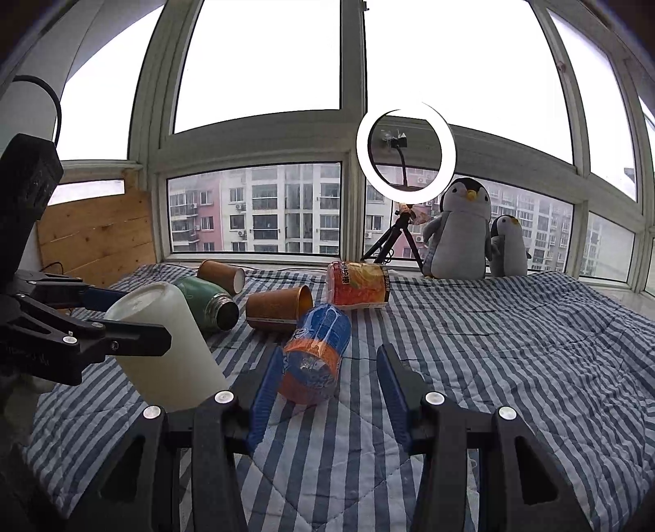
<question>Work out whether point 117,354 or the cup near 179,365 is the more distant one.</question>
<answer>The cup near 179,365.</answer>
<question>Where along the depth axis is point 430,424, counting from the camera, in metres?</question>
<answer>~0.07 metres.</answer>
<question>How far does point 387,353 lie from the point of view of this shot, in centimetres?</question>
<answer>~11 centimetres.</answer>
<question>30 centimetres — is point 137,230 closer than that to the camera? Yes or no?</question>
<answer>No.</answer>
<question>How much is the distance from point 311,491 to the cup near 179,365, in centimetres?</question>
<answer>~13 centimetres.</answer>
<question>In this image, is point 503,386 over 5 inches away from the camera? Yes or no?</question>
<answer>Yes.</answer>
